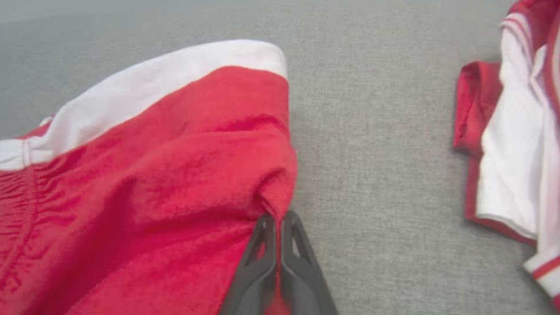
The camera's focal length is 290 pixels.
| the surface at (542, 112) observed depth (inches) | 5.6 |
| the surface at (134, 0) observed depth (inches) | 27.6 |
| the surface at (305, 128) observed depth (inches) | 7.1 |
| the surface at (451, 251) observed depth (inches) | 5.0 |
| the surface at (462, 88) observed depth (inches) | 7.4 |
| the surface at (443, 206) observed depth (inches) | 5.5 |
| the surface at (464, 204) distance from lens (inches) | 5.5 |
